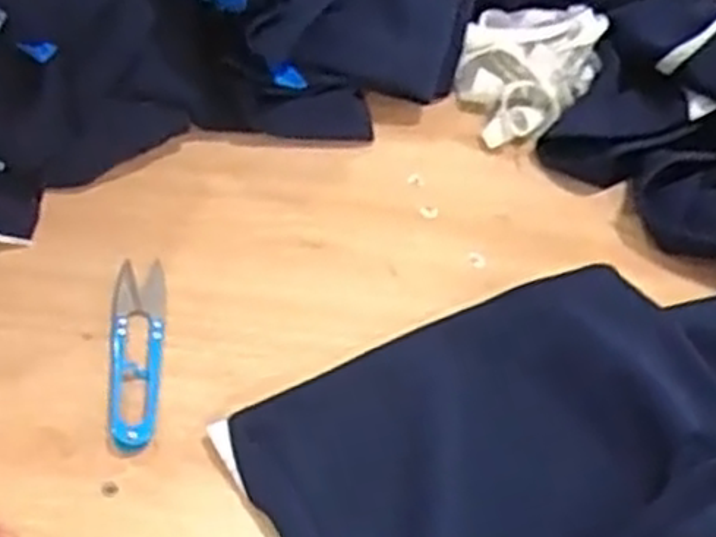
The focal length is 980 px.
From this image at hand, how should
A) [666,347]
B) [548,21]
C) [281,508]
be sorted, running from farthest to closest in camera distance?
[548,21] > [666,347] > [281,508]

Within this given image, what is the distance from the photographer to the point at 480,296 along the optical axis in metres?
0.589

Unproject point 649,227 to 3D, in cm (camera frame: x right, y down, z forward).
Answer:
(18.9, -2.7, 65.9)

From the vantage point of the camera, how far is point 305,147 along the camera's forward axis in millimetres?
650

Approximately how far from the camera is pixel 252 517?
19.18 inches

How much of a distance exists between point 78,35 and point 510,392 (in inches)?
12.38

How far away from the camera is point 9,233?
0.549 m

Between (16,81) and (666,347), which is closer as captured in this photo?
(16,81)

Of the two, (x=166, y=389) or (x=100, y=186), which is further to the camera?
(x=100, y=186)

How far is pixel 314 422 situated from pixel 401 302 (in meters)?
0.106

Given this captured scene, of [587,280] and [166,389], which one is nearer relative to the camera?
[166,389]

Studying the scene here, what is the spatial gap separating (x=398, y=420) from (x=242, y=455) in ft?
0.286

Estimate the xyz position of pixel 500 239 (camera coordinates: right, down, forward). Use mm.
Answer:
(88, -18, 623)

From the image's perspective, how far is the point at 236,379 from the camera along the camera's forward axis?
0.535 metres

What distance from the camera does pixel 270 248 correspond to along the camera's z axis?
0.597 meters

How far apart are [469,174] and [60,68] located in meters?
0.270

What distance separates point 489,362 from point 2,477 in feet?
0.885

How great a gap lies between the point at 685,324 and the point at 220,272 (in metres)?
0.280

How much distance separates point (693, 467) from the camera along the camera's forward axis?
523 mm

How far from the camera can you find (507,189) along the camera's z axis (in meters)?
0.653

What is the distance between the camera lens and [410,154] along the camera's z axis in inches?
25.93

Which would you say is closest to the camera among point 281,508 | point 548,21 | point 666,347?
point 281,508

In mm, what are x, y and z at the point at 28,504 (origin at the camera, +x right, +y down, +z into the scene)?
(-162, 116, 466)
